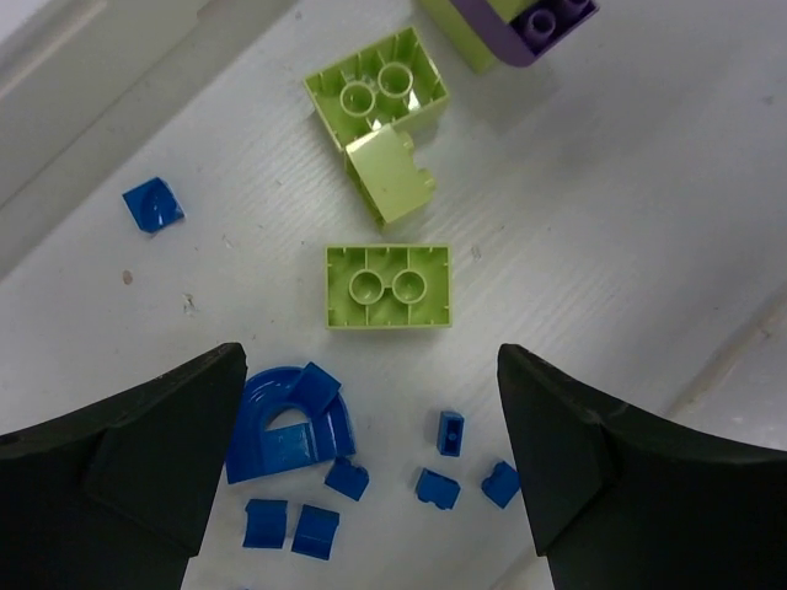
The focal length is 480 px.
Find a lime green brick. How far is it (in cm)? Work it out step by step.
Pixel: (395, 189)
Endpoints: (367, 135), (411, 212)
Size in pixels = sqrt((411 - 367)^2 + (212 - 135)^2) = 89 px
True size ≈ 3.1 cm
Depth = focal length * true size / size in pixels = 480 * 3.1 / 89 = 16.7 cm
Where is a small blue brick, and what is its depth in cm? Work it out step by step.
Pixel: (501, 486)
Endpoints: (490, 474), (514, 493)
Size in pixels = sqrt((514 - 490)^2 + (493 - 474)^2) = 31 px
True size ≈ 1.2 cm
Depth = focal length * true size / size in pixels = 480 * 1.2 / 31 = 18.6 cm
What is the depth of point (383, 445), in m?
0.201
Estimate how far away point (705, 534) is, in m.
0.056
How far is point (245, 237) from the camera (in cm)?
19.7
